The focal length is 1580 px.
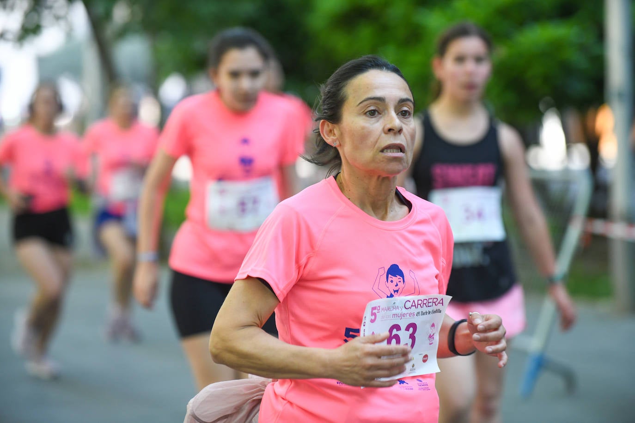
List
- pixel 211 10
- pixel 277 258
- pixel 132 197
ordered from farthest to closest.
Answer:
pixel 211 10, pixel 132 197, pixel 277 258

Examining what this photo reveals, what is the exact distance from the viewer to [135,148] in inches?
620

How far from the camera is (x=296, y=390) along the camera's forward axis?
4.24 meters

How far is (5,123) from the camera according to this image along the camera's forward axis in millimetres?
54969

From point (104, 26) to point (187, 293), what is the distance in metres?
15.6

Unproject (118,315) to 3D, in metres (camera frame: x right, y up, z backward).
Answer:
(-1.86, -0.98, -14.77)

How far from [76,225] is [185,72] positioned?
192 inches

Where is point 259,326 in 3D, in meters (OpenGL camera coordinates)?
(-0.15, -0.29, -4.04)

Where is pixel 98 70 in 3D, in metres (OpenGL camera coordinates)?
(-3.91, 2.53, -28.22)

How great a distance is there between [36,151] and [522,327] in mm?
7011

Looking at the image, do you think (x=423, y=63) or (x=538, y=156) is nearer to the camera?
(x=423, y=63)

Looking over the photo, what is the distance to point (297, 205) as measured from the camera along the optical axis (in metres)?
4.23

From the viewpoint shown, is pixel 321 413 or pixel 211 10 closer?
pixel 321 413

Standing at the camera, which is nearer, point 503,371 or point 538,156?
point 503,371

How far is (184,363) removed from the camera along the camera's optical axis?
13.1 m

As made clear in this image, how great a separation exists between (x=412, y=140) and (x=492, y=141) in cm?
328

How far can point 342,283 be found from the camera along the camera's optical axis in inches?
165

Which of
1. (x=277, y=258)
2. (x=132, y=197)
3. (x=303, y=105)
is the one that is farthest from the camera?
(x=303, y=105)

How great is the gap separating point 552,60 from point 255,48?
10.1 metres

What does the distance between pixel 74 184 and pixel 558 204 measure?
4.81 m

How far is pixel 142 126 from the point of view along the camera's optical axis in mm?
16156

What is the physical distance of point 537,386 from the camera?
38.1ft

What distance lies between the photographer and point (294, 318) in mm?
4246
